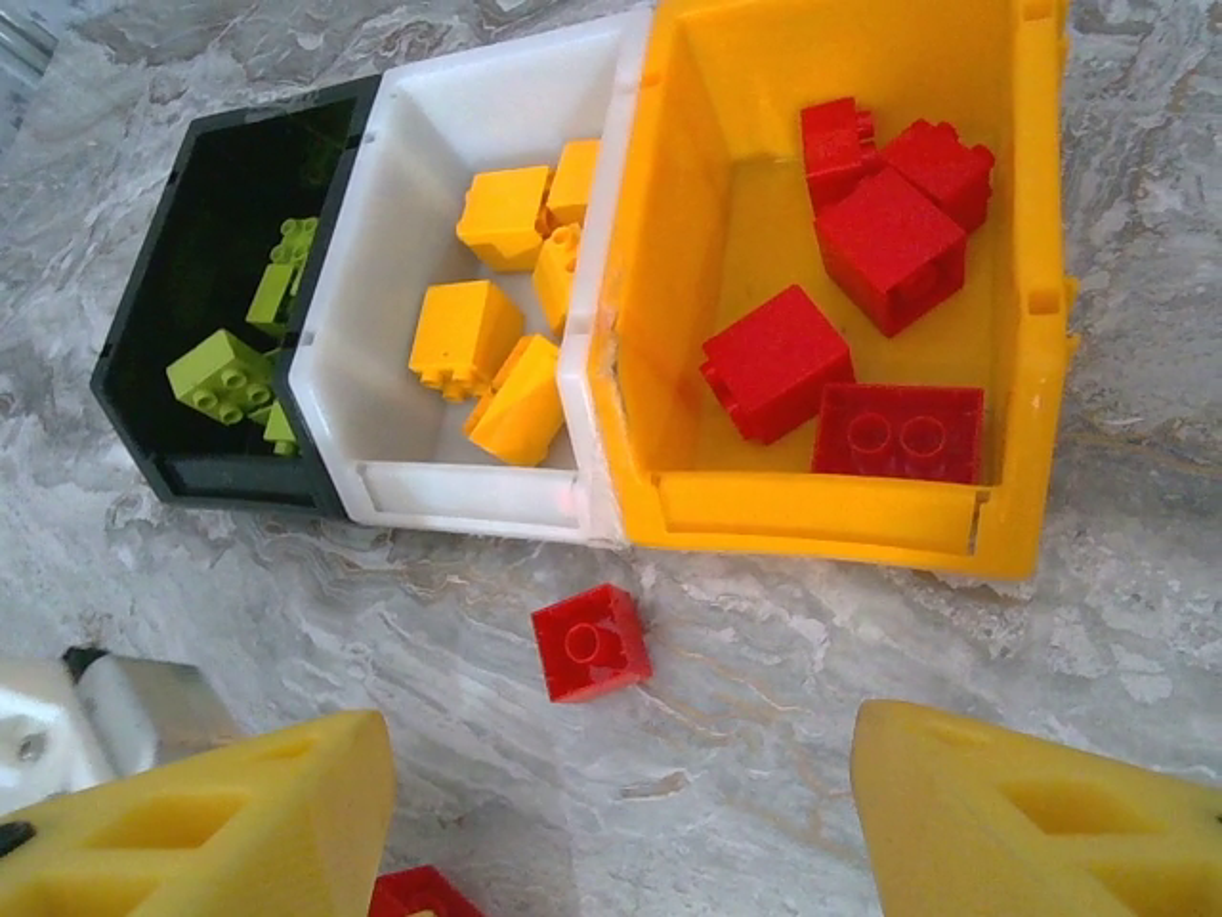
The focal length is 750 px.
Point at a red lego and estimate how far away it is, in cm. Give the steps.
Location: (592, 644)
Edge pixels: (540, 659), (641, 629)
Apparent size = sqrt((641 - 540)^2 + (659 - 629)^2) = 105 px
Actual size ≈ 3.6 cm
Distance from the camera = focal length * actual size / apparent size = 750 * 3.6 / 105 = 25.7 cm
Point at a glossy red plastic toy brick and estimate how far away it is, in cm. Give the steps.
Location: (881, 430)
Edge pixels: (819, 430), (981, 436)
Apparent size = sqrt((981 - 819)^2 + (436 - 430)^2) = 162 px
Actual size ≈ 4.7 cm
Distance from the camera = focal length * actual size / apparent size = 750 * 4.7 / 162 = 21.8 cm
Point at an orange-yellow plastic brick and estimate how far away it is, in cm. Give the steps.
Location: (468, 329)
Edge pixels: (430, 386), (491, 283)
Apparent size = sqrt((491 - 430)^2 + (386 - 283)^2) = 120 px
Actual size ≈ 5.0 cm
Distance from the camera = focal length * actual size / apparent size = 750 * 5.0 / 120 = 31.2 cm
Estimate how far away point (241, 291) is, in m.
0.375
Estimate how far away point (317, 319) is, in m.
0.273
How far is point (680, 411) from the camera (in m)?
0.261
